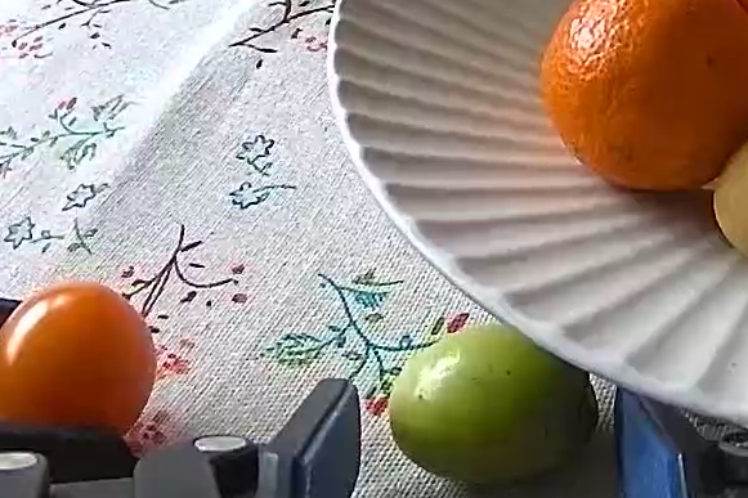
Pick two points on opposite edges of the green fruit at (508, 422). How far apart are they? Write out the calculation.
Real size ≈ 3.1 cm
Endpoints: (406, 360), (570, 461)
Size in pixels = √((570 - 406)² + (461 - 360)²) = 193 px
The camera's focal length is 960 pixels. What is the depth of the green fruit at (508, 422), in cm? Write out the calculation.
Distance from the camera = focal length · real size / size in pixels = 960 · 3.1 / 193 = 15.4 cm
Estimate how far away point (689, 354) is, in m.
0.129
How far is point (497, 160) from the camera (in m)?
0.174
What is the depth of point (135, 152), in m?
0.227
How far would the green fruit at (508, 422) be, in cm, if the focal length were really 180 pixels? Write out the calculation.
Distance from the camera = focal length · real size / size in pixels = 180 · 3.1 / 193 = 2.9 cm
